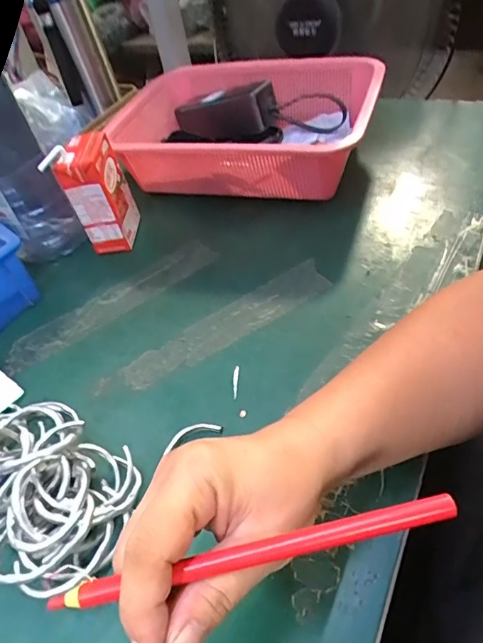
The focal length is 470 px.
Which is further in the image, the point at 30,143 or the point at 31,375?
the point at 30,143

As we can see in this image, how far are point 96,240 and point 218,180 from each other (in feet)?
0.484

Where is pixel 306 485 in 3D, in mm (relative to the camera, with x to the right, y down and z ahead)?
(30, 74, 211)

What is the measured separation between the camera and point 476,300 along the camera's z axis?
0.961ft

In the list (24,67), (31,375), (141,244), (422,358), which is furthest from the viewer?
(24,67)

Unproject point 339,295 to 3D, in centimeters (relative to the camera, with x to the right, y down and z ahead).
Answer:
(8.6, -2.3, 40.9)

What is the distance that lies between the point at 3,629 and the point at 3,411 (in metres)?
0.160

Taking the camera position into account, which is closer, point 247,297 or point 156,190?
point 247,297

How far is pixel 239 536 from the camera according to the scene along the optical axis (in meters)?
0.195

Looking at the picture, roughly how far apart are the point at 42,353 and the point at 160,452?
16.6cm

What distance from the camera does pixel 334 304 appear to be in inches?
15.85

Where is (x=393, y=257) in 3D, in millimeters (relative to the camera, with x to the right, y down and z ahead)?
(142, -60, 436)

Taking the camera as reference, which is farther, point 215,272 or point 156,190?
point 156,190

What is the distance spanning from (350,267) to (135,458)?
254mm

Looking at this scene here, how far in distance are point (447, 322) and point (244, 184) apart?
294 millimetres

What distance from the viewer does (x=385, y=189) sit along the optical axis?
49.6cm

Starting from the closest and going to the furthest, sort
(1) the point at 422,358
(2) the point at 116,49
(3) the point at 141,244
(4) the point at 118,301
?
(1) the point at 422,358, (4) the point at 118,301, (3) the point at 141,244, (2) the point at 116,49

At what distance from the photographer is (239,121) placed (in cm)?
56.0

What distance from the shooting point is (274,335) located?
1.294 feet

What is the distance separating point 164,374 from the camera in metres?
0.386

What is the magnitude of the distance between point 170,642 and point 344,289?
307 millimetres

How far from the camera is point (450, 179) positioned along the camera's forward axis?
0.503 m

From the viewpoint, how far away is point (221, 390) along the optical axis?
36.7 centimetres
